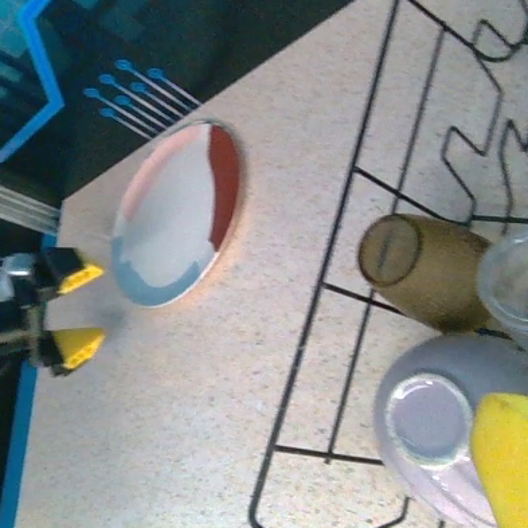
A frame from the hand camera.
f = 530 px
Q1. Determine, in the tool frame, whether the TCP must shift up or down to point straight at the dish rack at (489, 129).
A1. down

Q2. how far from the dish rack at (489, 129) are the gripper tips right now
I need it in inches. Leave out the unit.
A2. 16.3

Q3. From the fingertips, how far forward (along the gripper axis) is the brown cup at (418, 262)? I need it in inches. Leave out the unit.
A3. 8.1

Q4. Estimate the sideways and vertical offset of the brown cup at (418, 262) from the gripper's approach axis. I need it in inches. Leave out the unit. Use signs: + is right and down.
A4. (5.1, 3.4)

